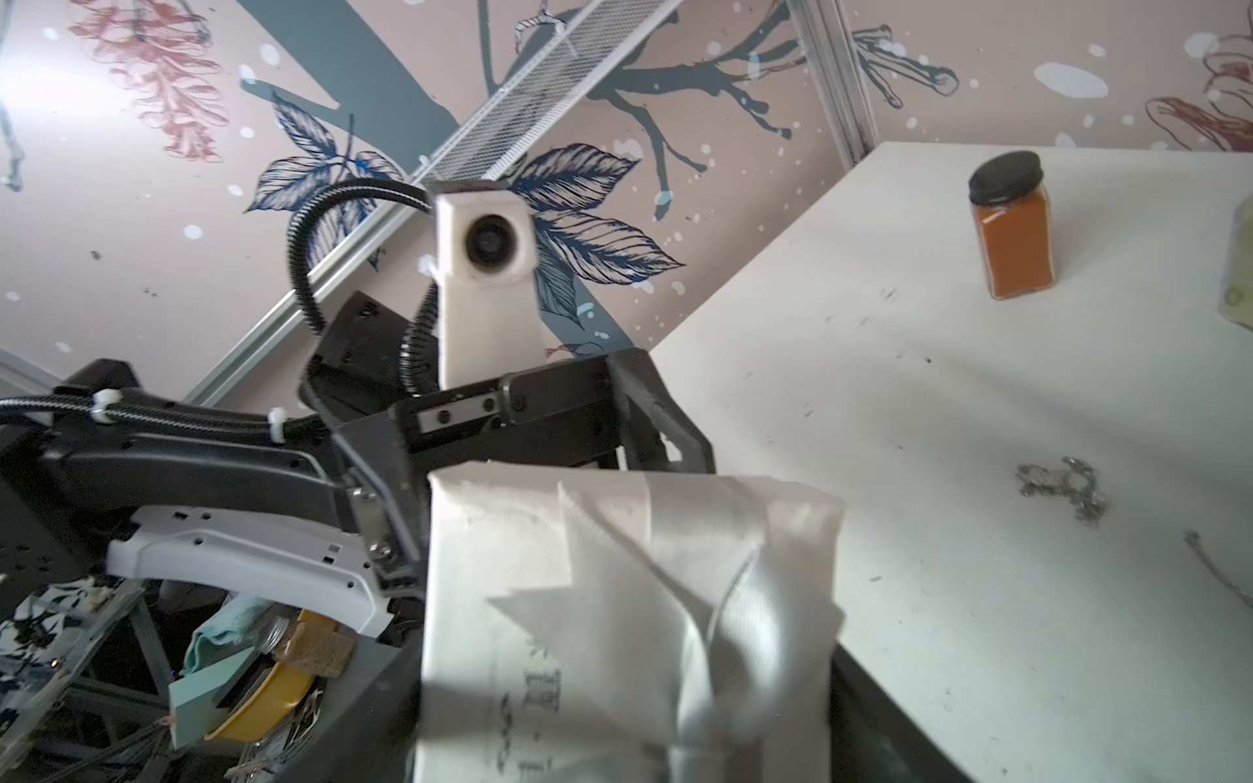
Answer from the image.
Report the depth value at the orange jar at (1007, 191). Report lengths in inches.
12.8
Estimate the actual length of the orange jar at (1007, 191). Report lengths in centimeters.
11.0
